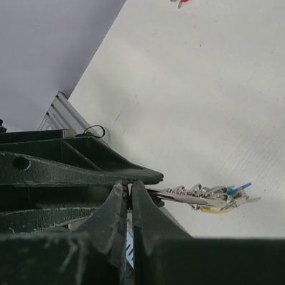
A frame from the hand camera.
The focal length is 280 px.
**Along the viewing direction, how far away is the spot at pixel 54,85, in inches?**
31.1 inches

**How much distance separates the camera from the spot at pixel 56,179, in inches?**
6.2 inches

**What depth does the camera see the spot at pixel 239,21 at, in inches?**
19.4 inches

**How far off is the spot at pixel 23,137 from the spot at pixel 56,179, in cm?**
6.2 centimetres

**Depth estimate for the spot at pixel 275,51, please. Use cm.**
44.0 centimetres

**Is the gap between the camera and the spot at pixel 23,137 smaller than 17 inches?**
Yep

